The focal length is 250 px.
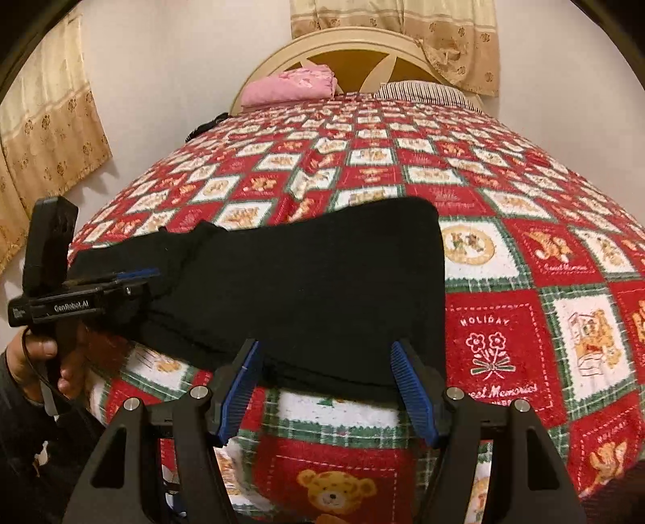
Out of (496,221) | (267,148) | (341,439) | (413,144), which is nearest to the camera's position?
(341,439)

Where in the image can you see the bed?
[564,258]

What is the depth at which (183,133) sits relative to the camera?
1.68m

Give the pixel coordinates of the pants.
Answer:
(290, 290)

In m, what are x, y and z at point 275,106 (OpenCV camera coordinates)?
(-0.289, -1.004, 1.180)

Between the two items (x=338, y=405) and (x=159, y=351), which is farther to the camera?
(x=159, y=351)

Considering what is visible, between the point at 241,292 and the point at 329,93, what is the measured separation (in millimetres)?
1410

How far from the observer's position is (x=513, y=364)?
0.10m

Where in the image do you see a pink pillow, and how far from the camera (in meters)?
(290, 89), 1.109 meters

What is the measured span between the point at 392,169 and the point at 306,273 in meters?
0.26

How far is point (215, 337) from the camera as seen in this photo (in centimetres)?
16.5

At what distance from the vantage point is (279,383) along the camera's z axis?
144 mm

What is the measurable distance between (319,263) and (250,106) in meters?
1.51

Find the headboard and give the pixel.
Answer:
(363,48)

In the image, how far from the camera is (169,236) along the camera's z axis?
264mm

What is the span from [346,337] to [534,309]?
129 mm

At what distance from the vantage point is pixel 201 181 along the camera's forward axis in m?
0.43

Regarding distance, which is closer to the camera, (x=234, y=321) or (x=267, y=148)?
(x=234, y=321)

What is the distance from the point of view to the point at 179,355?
17.0 cm

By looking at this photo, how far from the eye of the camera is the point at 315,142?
497 mm

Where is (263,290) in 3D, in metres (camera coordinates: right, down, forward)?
(-0.047, 0.010, 0.185)
